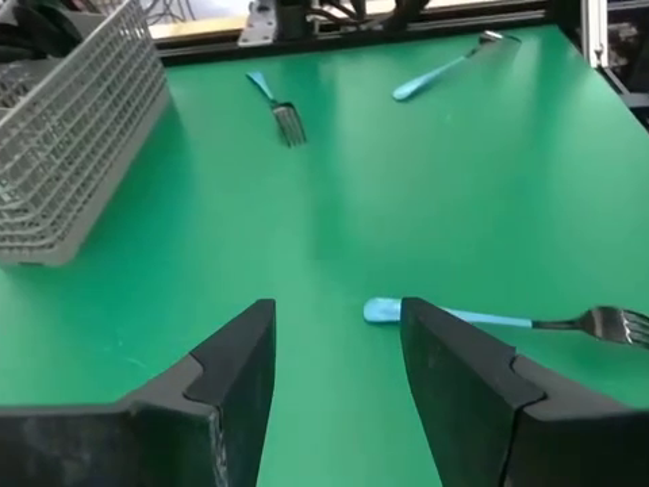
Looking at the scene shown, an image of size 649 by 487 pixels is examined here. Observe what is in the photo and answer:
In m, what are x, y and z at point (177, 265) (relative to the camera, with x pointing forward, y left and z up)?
(0.376, 0.128, -0.020)

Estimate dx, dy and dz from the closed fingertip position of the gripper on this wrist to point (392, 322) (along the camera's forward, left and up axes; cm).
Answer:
(20.9, -4.4, -3.7)

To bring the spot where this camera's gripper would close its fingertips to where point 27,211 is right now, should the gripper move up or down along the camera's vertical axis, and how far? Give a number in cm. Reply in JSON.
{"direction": "up", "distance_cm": 4.6}

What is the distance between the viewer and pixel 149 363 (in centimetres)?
31.4

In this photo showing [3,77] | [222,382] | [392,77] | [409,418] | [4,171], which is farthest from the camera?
[392,77]

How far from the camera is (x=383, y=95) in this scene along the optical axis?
20.88 inches

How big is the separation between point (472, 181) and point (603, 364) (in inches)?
7.44

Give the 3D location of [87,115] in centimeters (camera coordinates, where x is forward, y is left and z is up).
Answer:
(40.9, 22.8, 12.3)

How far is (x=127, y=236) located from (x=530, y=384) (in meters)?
0.406

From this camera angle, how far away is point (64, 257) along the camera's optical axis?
15.22 inches

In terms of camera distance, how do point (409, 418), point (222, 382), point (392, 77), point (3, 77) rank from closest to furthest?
point (222, 382), point (409, 418), point (3, 77), point (392, 77)

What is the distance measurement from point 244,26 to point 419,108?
13.78 inches

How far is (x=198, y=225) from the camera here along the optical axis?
1.341 ft

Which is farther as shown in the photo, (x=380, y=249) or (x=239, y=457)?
(x=380, y=249)

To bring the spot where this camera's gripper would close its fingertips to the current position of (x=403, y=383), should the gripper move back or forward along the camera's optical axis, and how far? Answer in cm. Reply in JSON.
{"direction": "forward", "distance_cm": 17.8}

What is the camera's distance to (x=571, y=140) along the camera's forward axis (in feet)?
1.433

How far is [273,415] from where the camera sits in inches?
11.05

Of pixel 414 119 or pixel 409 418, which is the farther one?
pixel 414 119

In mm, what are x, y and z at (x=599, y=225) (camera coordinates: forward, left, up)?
(361, -220, 15)

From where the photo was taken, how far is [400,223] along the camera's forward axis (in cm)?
38.4

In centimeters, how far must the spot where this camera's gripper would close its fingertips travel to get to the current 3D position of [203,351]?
4.3

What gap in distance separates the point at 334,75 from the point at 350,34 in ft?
0.281

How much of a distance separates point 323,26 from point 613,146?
416 mm

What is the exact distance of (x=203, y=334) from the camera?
0.326 metres

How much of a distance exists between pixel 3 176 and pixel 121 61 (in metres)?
0.209

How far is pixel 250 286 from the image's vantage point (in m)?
0.353

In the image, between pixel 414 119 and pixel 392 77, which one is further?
pixel 392 77
